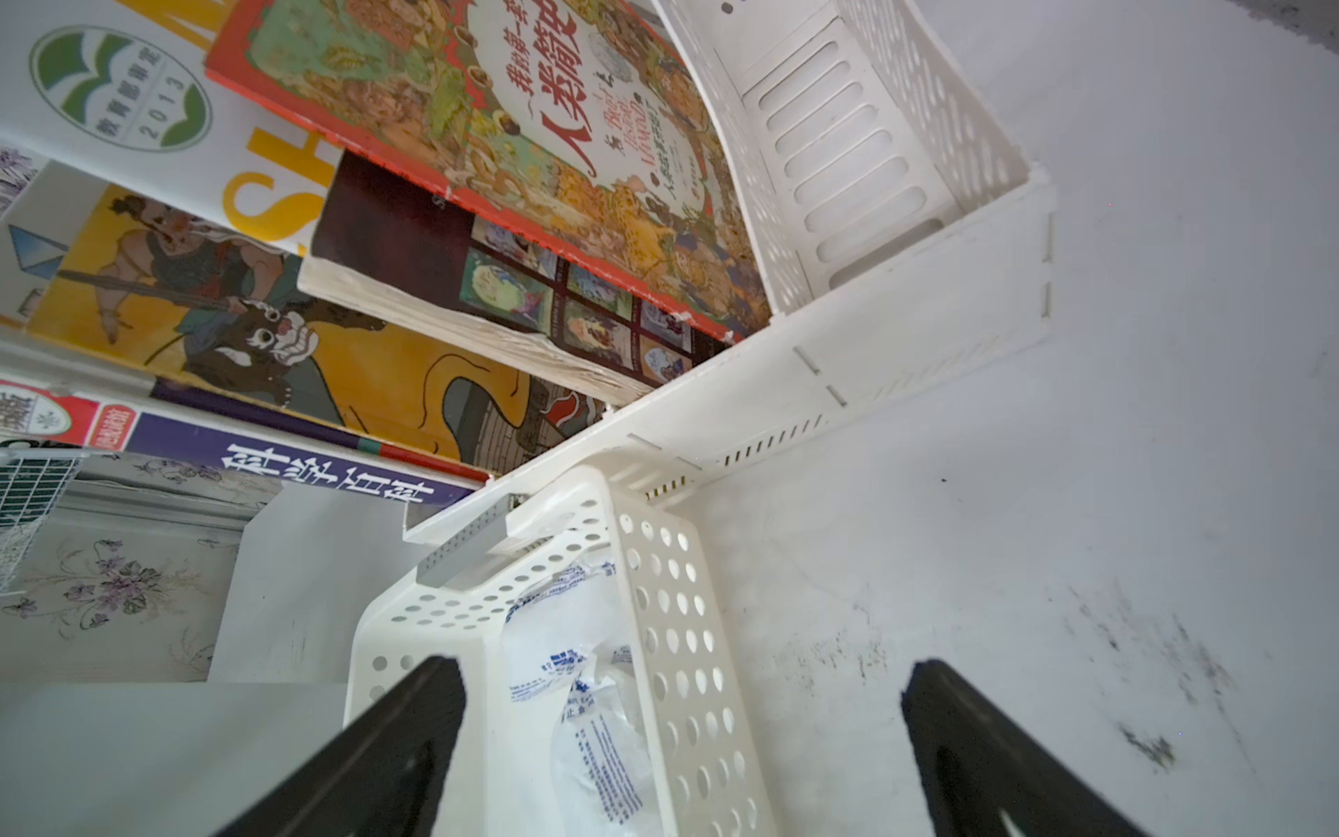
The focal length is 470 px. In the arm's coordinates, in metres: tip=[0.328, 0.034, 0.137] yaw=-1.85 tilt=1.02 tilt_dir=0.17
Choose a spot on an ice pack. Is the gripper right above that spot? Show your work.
Ice pack: at (579, 696)
Going straight down, the gripper lands at: (860, 660)
Offset right in the picture: about -0.122 m
Offset up in the picture: about -0.017 m
Picture right, in the arm's axes = (cos(yaw), sin(yaw)) = (cos(-1.85), sin(-1.85)) = (-0.276, -0.961)
Picture up, in the arm's axes = (-sin(yaw), cos(yaw)) = (0.961, -0.276)
Move = offset right * picture right + offset up * picture up = -0.122 * (-0.276, -0.961) + (-0.017) * (0.961, -0.276) = (0.017, 0.122) m
Target = tip + move = (0.328, 0.034) + (0.017, 0.122) = (0.345, 0.156) m
Length of the move = sqrt(0.017^2 + 0.122^2) = 0.123 m
Lined up (within 0.02 m)? 0.123 >= 0.02, so no
